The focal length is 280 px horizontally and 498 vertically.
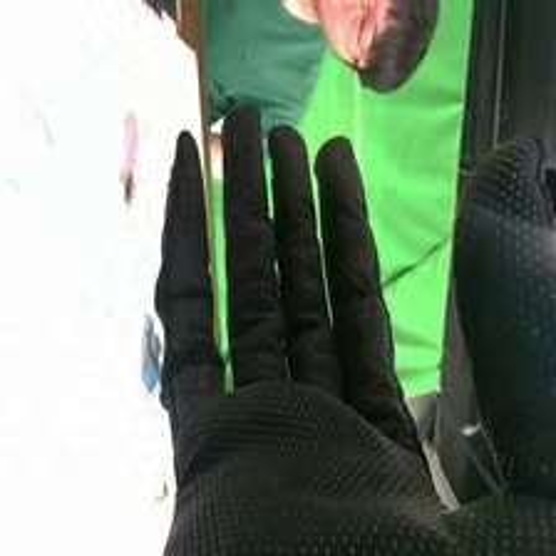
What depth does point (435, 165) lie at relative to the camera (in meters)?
1.319

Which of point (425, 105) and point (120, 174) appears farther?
point (425, 105)

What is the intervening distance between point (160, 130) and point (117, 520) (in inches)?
7.88

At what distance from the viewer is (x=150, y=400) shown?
0.242 metres

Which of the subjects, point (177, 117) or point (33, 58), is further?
point (177, 117)

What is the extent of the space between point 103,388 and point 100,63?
0.417 feet

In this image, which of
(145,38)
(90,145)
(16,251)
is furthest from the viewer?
(145,38)

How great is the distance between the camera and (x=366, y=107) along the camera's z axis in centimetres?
129.6

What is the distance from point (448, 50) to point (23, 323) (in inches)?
61.82

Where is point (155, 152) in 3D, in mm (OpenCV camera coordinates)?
(-121, -67, 270)

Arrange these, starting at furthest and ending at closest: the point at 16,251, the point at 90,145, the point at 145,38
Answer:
the point at 145,38
the point at 90,145
the point at 16,251

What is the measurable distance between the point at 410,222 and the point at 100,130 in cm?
137.0

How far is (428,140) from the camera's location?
130.9cm

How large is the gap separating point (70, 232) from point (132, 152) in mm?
78

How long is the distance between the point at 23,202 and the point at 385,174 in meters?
1.362

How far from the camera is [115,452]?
195 millimetres

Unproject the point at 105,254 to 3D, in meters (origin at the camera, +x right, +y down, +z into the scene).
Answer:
(-0.121, -0.008, 0.192)

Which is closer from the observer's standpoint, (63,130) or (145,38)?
(63,130)

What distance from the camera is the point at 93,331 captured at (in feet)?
0.584

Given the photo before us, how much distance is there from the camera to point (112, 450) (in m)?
0.192

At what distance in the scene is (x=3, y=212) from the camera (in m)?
0.128

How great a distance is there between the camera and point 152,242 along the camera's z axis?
25.8 centimetres

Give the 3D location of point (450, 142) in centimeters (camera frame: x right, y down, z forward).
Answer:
(80.0, -35.3, 131.1)
